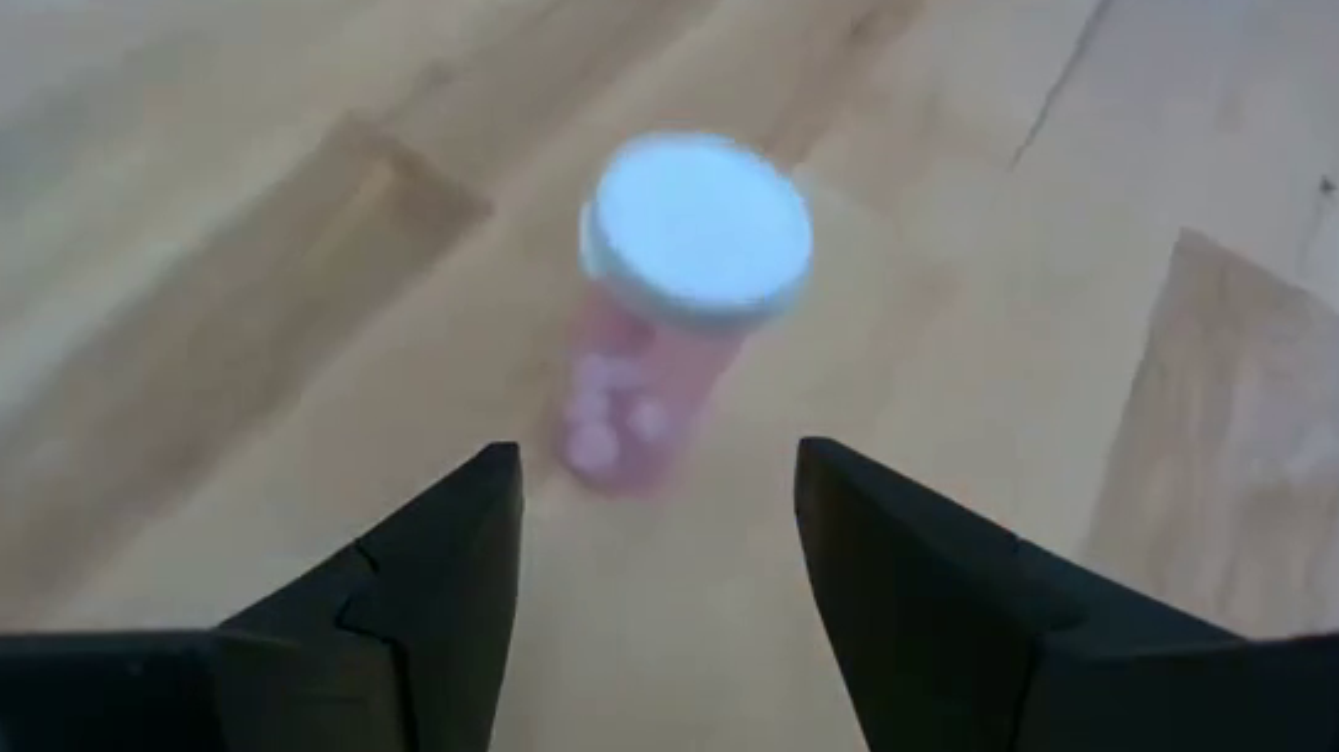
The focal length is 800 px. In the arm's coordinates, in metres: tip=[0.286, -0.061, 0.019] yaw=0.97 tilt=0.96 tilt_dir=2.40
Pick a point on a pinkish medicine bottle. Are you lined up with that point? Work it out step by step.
Pinkish medicine bottle: at (694, 232)
Spot straight below the gripper: (612, 547)
Gap right in the image ≈ -0.003 m
Gap up in the image ≈ 0.019 m
Image right, in the arm's axes = (cos(yaw), sin(yaw)) = (cos(0.97), sin(0.97)) = (0.565, 0.825)
Image up, in the arm's axes = (-sin(yaw), cos(yaw)) = (-0.825, 0.565)
Move = gap right × image right + gap up × image up = -0.003 × (0.565, 0.825) + 0.019 × (-0.825, 0.565) = (-0.017, 0.008) m
New position = tip + move = (0.286, -0.061) + (-0.017, 0.008) = (0.269, -0.053) m
Length of the move = √((-0.017)² + 0.008²) = 0.019 m
Lined up (within 0.02 m)? 0.019 < 0.02, so yes
